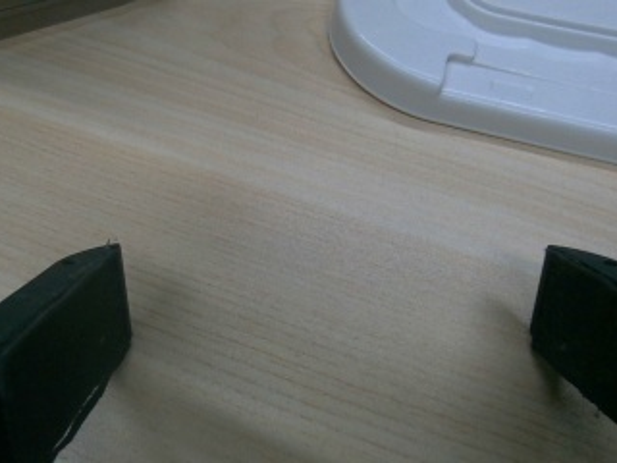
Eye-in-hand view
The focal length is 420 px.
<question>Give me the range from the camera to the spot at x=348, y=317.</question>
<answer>100 mm</answer>
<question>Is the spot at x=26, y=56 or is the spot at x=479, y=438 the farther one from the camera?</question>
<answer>the spot at x=26, y=56</answer>
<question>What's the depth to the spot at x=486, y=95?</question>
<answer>122 mm</answer>
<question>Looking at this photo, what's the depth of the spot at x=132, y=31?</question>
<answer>143 mm</answer>
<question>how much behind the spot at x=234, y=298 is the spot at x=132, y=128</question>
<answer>23 mm</answer>
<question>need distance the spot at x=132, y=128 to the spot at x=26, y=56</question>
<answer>51 mm</answer>
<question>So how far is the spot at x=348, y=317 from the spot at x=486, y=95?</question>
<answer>76 mm</answer>
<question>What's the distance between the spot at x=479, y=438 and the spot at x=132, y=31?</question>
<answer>159 mm</answer>
